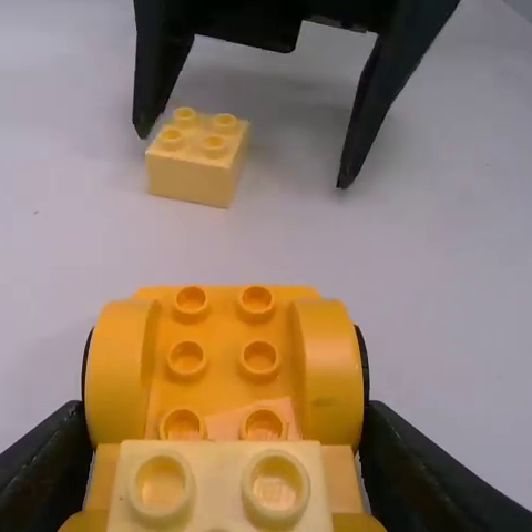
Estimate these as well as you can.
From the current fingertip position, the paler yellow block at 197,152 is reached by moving 0.3 in to the left, 1.6 in up and 3.6 in forward.
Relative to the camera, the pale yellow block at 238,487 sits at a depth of 2.5 in.
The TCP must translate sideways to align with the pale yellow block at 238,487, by 0.1 in to the right.
